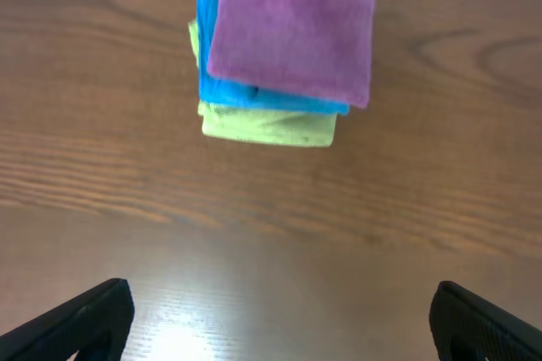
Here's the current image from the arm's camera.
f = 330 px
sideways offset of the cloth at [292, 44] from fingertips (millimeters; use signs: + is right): +13
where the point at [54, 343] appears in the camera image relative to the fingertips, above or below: below
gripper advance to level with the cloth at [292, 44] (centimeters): 24.7
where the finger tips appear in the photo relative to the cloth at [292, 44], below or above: below
